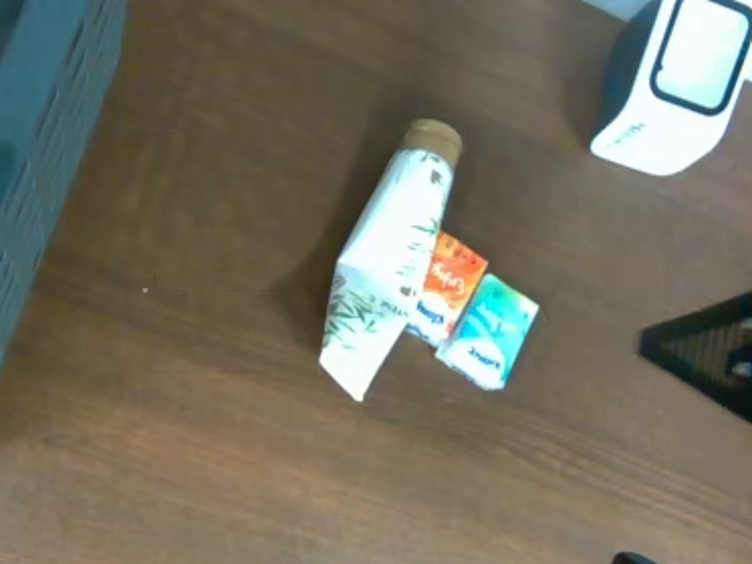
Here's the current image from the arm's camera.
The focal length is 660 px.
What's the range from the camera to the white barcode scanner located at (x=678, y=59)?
Close to 20.1 in.
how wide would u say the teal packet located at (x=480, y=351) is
I'd put it at 2.0 in.
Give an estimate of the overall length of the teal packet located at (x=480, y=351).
It measures roughly 3.0 in.
